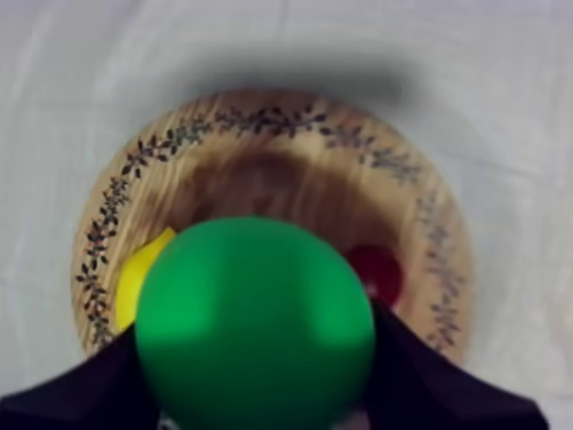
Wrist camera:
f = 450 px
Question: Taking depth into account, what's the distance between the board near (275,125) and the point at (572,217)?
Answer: 244 mm

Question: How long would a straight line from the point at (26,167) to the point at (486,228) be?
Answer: 379 mm

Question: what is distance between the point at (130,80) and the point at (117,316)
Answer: 181 mm

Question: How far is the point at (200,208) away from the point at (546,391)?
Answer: 322 mm

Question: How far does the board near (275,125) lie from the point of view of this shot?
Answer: 309 mm

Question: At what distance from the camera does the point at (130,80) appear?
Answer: 325 mm

